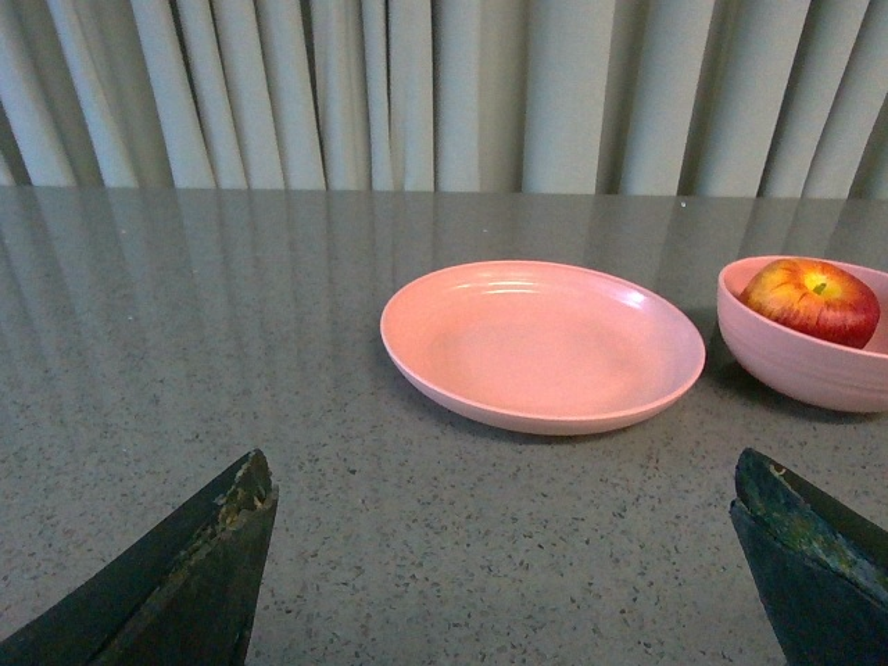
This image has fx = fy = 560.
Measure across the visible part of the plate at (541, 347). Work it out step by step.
Physical span ≈ 18.4 cm
Edge pixels: (386, 347), (704, 347)
Span in the image = 704 - 386 = 318 px
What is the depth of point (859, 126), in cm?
67.0
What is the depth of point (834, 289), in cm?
31.2
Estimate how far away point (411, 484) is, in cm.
25.9
